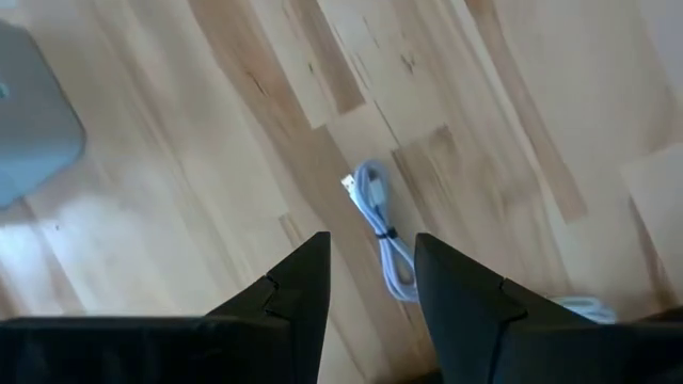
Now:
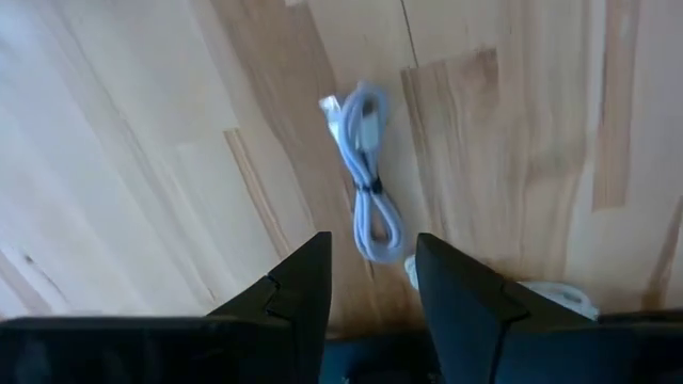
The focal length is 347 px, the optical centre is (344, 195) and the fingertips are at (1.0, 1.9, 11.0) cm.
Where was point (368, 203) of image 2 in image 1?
[389, 248]
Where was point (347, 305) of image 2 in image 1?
[392, 356]
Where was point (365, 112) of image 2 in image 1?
[371, 178]
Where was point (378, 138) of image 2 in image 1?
[384, 195]
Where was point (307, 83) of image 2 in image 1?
[331, 172]
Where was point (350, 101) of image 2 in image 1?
[359, 170]
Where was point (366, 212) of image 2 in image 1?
[390, 257]
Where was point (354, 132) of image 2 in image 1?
[367, 193]
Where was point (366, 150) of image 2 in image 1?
[378, 205]
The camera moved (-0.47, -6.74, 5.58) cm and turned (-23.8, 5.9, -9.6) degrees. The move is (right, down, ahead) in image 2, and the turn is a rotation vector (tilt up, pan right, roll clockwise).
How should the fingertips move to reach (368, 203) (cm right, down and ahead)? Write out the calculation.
In image 1: (389, 248)
Lens distortion: small
Without the rotation = (389, 248) rotated by (23.8, -5.9, 9.6) degrees = (356, 106)
Disparity in y = 106 - 203 = -97 px
Pixels from centre = 106 - 195 = -89 px
Depth = (focal length * move down - pixels from centre * move ahead) / disparity = (347 * (-6.74) - (-89) * 5.58) / (-97) = (-2338.78 - (-496.62)) / (-97) = -1842.16 / (-97) = 19.0 cm
Right of the camera = (x - centre x) * depth / focal length = (368 - 344) * 19.0 / 347 = 1.3 cm
Down from the camera = (y - centre y) * depth / focal length = (203 - 195) * 19.0 / 347 = 0.4 cm
Offset = (right, down, depth) - fingertips = (1.3, 0.4, 19.0) - (1.0, 1.9, 11.0) = (0.3, -1.5, 8.0) cm
Between the fingers? no
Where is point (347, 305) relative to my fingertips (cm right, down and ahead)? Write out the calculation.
In image 1: (392, 356)
Lens distortion: small
Without the rotation = (392, 356) rotated by (23.8, -5.9, 9.6) degrees = (340, 204)
Disparity in y = 204 - 305 = -101 px
Pixels from centre = 204 - 195 = 9 px
Depth = (focal length * move down - pixels from centre * move ahead) / disparity = (347 * (-6.74) - 9 * 5.58) / (-101) = (-2338.78 - 50.22) / (-101) = -2389 / (-101) = 23.7 cm
Right of the camera = (x - centre x) * depth / focal length = (347 - 344) * 23.7 / 347 = 0.2 cm
Down from the camera = (y - centre y) * depth / focal length = (305 - 195) * 23.7 / 347 = 7.5 cm
Offset = (right, down, depth) - fingertips = (0.2, 7.5, 23.7) - (1.0, 1.9, 11.0) = (-0.8, 5.6, 12.7) cm
Between the fingers? no
